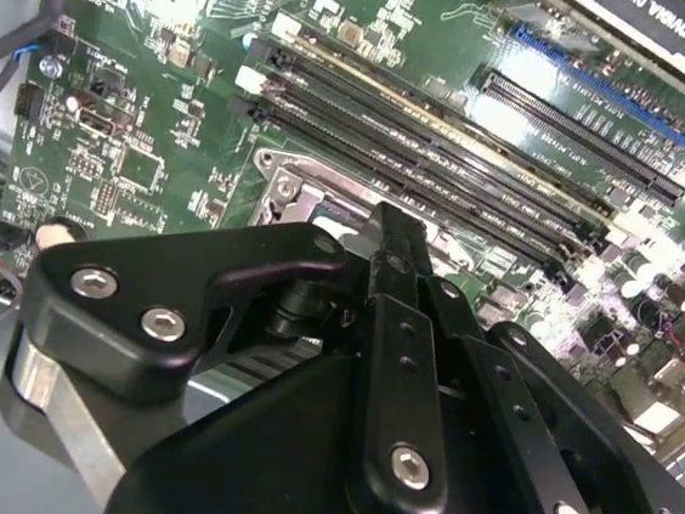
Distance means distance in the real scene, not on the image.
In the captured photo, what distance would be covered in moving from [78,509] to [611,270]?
1.070 feet

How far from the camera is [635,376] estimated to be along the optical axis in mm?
217

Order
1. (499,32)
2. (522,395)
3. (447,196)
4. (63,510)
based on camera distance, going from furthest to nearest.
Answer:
(63,510) → (447,196) → (499,32) → (522,395)

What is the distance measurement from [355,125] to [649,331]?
164 mm

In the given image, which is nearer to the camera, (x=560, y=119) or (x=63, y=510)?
(x=560, y=119)

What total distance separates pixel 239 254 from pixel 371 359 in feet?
0.113

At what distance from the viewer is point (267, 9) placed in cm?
17.3

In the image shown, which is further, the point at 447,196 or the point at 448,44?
the point at 447,196

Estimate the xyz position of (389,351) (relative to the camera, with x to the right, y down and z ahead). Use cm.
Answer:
(0.8, 1.7, 8.6)

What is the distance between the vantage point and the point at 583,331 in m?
0.221

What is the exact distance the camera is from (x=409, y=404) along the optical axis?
7.6 cm

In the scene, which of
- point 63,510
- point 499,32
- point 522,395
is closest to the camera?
point 522,395

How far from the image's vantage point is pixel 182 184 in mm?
206

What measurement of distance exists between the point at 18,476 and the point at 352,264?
27.1cm

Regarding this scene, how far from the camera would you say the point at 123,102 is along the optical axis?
193mm

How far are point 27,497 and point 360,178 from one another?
27.4 centimetres

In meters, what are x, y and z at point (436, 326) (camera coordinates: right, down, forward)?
(0.022, 0.016, 0.113)

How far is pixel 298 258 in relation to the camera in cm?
10.6

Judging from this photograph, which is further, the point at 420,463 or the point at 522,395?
the point at 522,395

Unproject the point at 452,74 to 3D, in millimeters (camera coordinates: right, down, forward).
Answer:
(41, -68, 177)

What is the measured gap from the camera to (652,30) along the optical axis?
104 mm

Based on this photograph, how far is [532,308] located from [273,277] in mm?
156

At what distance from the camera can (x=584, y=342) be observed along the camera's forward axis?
0.220 m
